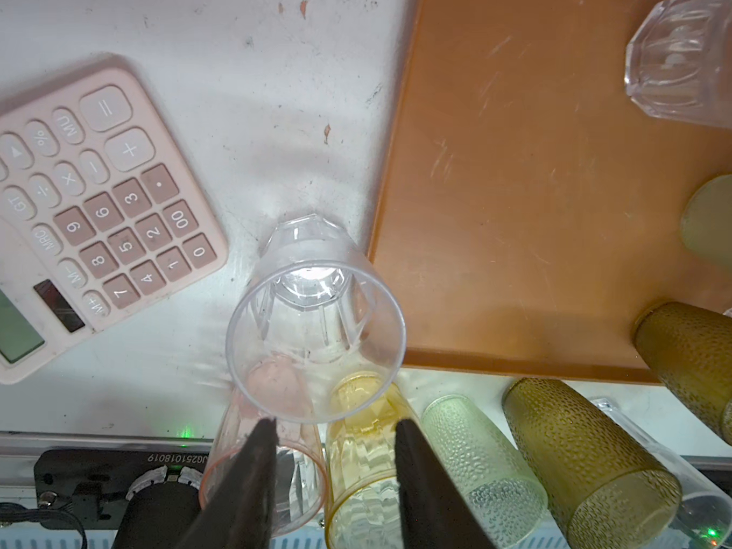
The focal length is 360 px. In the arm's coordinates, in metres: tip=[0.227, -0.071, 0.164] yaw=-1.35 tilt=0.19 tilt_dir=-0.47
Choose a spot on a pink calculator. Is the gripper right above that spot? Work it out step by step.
Pink calculator: at (29, 217)
Going straight down, the gripper lands at: (302, 241)
Offset right in the image: about -0.147 m
Offset up in the image: about 0.026 m
Image right, in the arm's axes = (cos(yaw), sin(yaw)) = (cos(-1.35), sin(-1.35)) = (0.219, -0.976)
Image up, in the arm's axes = (-sin(yaw), cos(yaw)) = (0.976, 0.219)
Move = offset right * image right + offset up * image up = -0.147 * (0.219, -0.976) + 0.026 * (0.976, 0.219) = (-0.007, 0.149) m
Target = tip + move = (0.227, -0.071) + (-0.007, 0.149) = (0.220, 0.078) m
Length of the move = sqrt((-0.007)^2 + 0.149^2) = 0.149 m
Lined up (within 0.02 m)? 0.149 >= 0.02, so no
